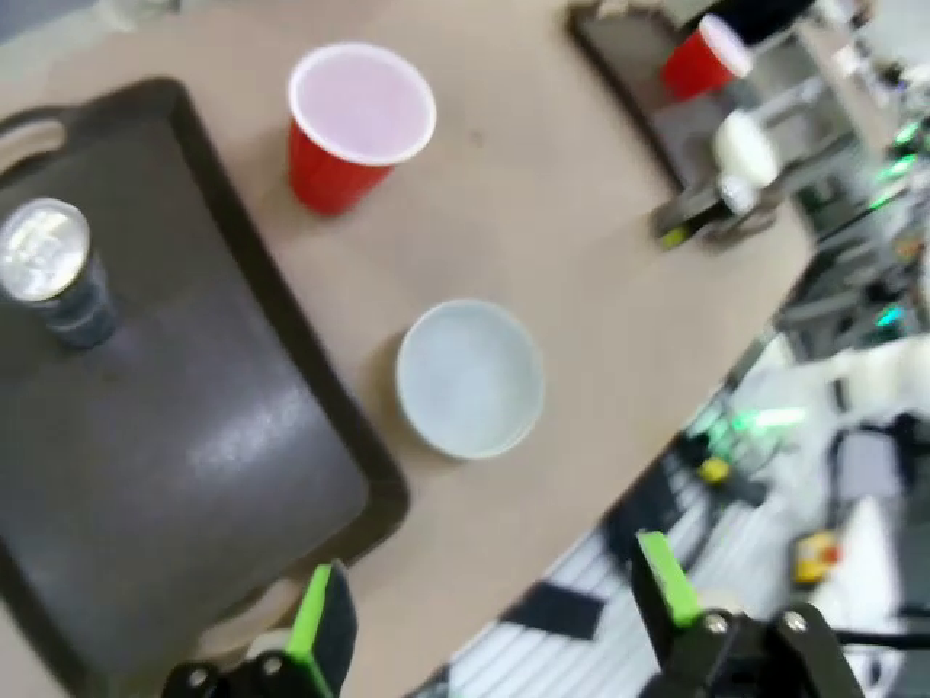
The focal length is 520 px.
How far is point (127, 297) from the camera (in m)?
0.284
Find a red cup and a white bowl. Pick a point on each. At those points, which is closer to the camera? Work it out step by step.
Red cup: at (356, 122), depth ≈ 31.2 cm
White bowl: at (472, 378), depth ≈ 40.5 cm
Comparison: 31.2 < 40.5
Closer to the camera: red cup
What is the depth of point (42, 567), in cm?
23.4
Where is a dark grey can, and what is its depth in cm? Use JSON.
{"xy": [57, 278], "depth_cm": 18.3}
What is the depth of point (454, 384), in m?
0.398
